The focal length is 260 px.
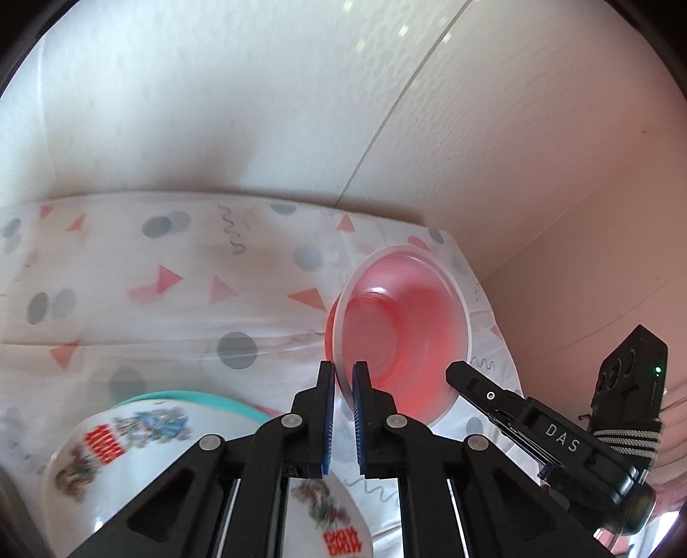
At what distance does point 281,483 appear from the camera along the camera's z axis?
5.5 cm

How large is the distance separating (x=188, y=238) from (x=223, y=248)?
3.6cm

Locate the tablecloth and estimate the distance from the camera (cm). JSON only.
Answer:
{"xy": [172, 309], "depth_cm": 17.4}

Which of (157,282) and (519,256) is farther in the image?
(519,256)

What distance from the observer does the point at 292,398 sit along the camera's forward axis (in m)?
0.18

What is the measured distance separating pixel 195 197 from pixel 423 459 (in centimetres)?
29.2

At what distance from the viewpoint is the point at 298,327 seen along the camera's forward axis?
0.21 m

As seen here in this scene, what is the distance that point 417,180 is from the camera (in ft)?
1.18

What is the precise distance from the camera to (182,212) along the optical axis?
0.719ft

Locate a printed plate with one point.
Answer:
(129, 447)

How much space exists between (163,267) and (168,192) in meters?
0.10

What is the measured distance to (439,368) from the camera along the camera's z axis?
18.2 cm

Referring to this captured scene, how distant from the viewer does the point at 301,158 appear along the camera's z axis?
275 mm

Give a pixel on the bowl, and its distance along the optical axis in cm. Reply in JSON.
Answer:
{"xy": [402, 331], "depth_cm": 20.3}

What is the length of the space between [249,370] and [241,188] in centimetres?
22.0

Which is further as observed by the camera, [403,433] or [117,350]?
[117,350]

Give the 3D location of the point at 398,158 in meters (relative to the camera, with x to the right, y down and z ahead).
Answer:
(0.076, -0.190, 0.313)

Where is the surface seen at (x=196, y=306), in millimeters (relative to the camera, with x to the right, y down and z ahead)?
(-114, 6, 185)

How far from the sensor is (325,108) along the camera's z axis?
0.733 feet

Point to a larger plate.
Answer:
(193,397)

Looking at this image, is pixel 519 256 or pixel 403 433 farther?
pixel 519 256

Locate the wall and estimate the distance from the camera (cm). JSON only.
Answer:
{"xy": [215, 107], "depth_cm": 18.1}
